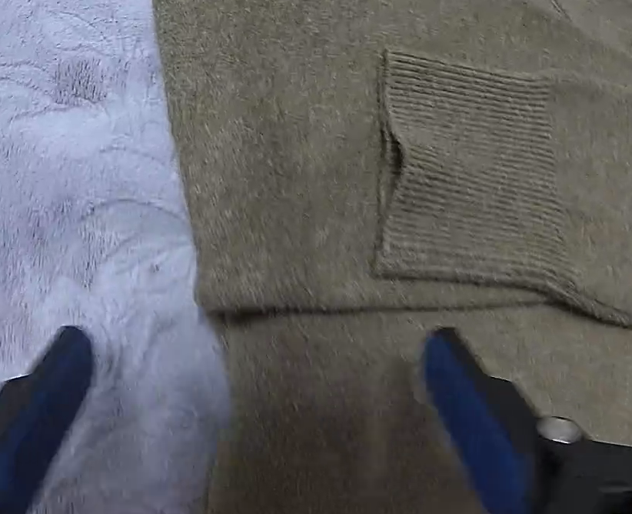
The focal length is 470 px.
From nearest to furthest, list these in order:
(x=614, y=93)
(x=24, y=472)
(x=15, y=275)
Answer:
(x=24, y=472) → (x=15, y=275) → (x=614, y=93)

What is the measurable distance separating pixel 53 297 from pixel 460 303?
0.128 m

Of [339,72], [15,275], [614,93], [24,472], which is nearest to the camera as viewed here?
[24,472]

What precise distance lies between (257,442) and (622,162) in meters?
0.195

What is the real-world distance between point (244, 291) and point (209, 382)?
0.099 ft

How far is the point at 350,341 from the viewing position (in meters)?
0.140

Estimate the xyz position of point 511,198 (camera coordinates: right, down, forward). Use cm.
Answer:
(7.2, -2.0, 16.2)

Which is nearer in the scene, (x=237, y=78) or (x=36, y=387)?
(x=36, y=387)

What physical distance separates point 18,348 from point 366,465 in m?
0.111

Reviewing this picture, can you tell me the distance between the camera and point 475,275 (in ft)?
0.500

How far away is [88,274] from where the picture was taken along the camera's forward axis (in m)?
0.129

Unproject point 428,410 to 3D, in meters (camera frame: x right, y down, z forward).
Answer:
(0.037, 0.049, 0.143)

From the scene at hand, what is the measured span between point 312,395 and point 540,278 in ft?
0.303

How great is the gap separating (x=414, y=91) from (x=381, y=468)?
125 mm

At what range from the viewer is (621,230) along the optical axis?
0.179 metres

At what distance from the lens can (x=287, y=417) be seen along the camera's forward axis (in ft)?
0.428

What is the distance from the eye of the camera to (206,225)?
0.133m

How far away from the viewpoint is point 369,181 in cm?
14.8

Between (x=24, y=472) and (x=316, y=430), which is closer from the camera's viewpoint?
(x=24, y=472)

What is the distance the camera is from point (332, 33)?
0.150 m

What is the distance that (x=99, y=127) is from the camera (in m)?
0.134

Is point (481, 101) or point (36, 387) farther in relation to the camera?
point (481, 101)

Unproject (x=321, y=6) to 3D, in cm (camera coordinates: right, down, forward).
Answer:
(0.4, -8.7, 15.0)
